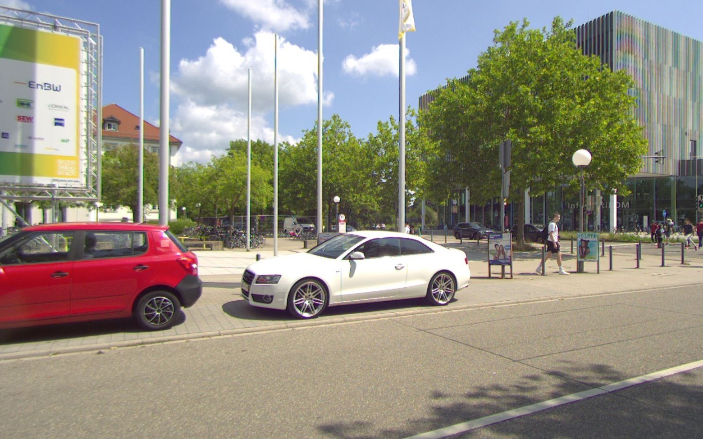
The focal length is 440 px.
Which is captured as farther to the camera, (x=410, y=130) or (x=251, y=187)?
(x=410, y=130)

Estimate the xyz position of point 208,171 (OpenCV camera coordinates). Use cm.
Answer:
(-933, -301, 2975)

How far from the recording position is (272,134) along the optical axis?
20729mm

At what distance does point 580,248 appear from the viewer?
45.8 ft

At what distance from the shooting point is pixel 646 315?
7.04 m

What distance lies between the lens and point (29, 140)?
30.2ft

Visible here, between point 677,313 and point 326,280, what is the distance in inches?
234

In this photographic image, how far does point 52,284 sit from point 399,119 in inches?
307

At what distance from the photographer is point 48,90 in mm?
9310

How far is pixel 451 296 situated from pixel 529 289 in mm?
2195

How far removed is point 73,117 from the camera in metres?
9.53

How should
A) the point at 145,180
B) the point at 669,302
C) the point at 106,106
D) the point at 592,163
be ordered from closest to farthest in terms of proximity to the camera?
1. the point at 669,302
2. the point at 592,163
3. the point at 145,180
4. the point at 106,106

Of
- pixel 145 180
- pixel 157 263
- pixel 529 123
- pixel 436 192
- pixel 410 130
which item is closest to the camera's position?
pixel 157 263

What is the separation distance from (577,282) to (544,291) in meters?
2.07

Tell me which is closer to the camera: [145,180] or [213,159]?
[145,180]

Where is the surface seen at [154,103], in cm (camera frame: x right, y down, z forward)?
(-365, -208, 849)

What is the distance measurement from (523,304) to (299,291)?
13.8 feet

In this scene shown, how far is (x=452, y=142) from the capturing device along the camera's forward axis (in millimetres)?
22871

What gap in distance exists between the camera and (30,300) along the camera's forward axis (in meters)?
5.90

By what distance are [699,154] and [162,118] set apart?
264 ft

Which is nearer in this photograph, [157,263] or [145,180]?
[157,263]

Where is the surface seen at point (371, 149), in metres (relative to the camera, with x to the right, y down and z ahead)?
(1.74, -5.66, 37.30)

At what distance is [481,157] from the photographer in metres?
24.4
